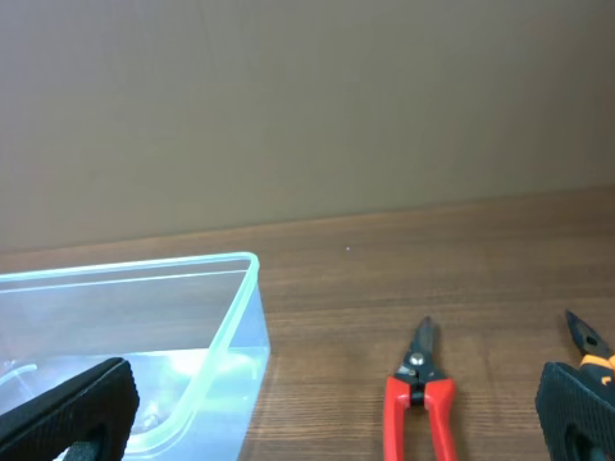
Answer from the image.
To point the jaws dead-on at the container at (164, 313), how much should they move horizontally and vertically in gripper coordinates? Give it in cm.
Left by 15.9 cm, down by 15.3 cm.
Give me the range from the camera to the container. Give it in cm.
Roughly 37.4 cm.
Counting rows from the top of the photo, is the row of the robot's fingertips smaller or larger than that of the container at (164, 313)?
Larger.
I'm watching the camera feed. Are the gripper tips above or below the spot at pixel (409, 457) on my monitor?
Above.
